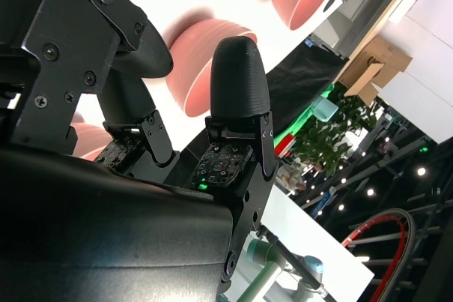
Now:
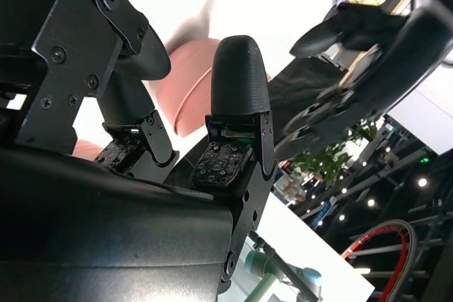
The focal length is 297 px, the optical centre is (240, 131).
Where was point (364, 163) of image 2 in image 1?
[363, 153]
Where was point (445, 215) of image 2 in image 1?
[443, 203]
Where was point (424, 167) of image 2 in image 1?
[423, 156]
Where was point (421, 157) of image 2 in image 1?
[421, 147]
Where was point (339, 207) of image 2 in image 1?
[339, 197]
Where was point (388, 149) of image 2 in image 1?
[387, 139]
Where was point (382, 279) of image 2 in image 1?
[382, 266]
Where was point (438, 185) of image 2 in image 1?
[437, 174]
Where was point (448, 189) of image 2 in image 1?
[447, 177]
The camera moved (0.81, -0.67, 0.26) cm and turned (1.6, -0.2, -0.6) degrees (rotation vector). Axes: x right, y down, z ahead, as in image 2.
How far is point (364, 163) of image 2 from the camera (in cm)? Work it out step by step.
Match in image 1: (363, 153)
Lens distortion: small
With the camera's turn undone = (363, 153) rotated by (-1.6, 0.2, 0.6) degrees = (364, 163)
Disparity in x = 364 - 364 = 0 px, too small to triangulate
Depth ≈ 562.0 cm
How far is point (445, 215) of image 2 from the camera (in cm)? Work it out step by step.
Match in image 1: (443, 203)
Lens distortion: small
With the camera's turn undone = (443, 203) rotated by (-1.6, 0.2, 0.6) degrees = (445, 214)
Disparity in y = 214 - 215 = -1 px, too small to triangulate
Depth ≈ 407.7 cm
